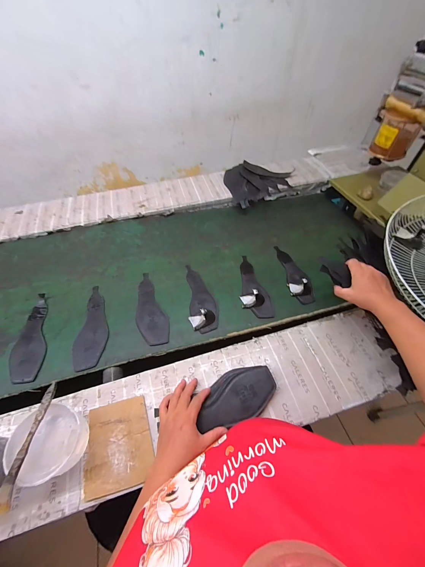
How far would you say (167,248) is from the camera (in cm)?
78.4

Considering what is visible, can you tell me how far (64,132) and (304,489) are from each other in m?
1.888

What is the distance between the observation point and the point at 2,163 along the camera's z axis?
143.1 cm

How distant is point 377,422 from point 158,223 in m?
1.443

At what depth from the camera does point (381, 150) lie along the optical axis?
0.902m

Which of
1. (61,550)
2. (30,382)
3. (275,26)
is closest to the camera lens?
(30,382)

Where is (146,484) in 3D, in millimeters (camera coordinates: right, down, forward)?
(-108, 331, 380)

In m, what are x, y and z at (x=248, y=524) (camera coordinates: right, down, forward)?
(0.032, 0.210, 0.201)

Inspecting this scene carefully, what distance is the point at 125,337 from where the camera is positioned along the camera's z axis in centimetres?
58.9

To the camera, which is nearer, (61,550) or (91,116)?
(61,550)

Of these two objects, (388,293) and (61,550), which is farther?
(61,550)

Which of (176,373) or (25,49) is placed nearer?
(176,373)

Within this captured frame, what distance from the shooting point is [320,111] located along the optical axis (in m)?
1.686

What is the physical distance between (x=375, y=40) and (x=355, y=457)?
234.9 centimetres

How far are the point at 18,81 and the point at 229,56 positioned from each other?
115.8 centimetres

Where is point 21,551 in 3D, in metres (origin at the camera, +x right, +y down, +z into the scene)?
(-0.799, 1.123, 0.964)

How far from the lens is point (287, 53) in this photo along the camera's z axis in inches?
54.92

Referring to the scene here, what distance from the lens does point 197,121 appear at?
4.980 ft

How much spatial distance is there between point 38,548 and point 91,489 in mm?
1093

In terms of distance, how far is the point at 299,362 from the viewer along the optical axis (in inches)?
20.92

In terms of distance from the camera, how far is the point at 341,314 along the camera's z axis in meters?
0.601

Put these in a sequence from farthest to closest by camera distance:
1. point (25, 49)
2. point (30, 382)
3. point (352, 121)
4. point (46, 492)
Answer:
point (352, 121) > point (25, 49) > point (30, 382) > point (46, 492)

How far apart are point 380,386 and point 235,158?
1.693 meters
